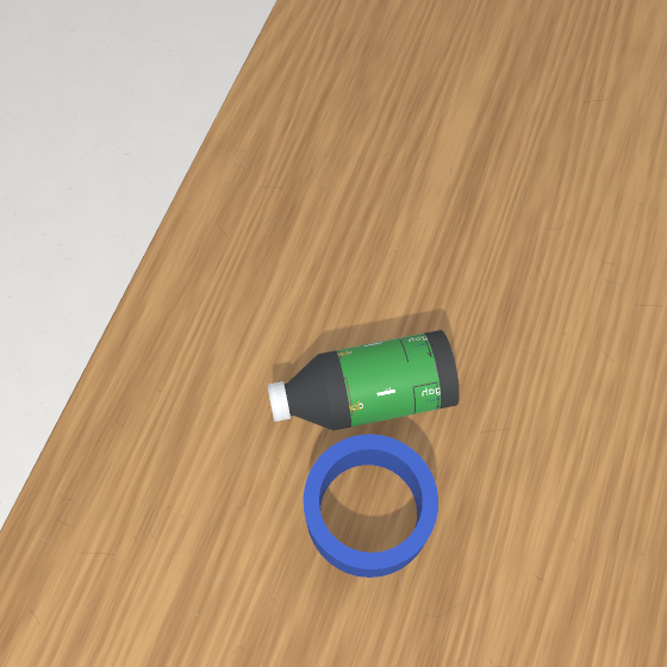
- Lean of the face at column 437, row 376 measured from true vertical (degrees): 61
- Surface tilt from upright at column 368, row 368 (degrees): 87
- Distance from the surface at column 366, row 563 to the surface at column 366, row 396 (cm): 12.3
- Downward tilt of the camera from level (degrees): 67
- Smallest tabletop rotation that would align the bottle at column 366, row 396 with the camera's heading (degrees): 79
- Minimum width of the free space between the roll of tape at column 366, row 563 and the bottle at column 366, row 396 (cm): 1.3
